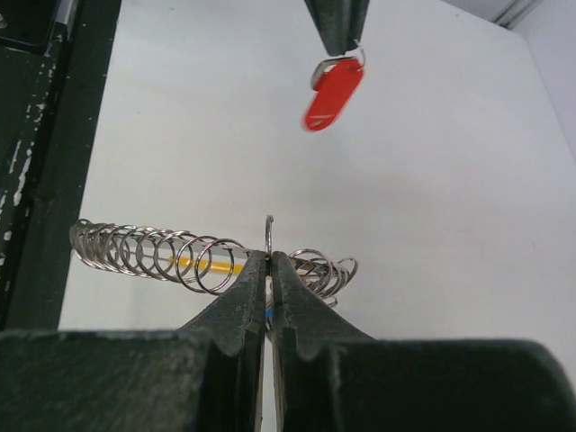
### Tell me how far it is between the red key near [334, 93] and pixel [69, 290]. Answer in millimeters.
about 219 mm

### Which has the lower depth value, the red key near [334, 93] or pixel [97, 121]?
the red key near [334, 93]

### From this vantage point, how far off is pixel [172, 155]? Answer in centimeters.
about 33.7 cm

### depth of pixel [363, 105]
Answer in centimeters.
about 47.1 cm

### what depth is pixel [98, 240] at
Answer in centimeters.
about 16.3 cm

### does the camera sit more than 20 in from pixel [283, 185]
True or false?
false

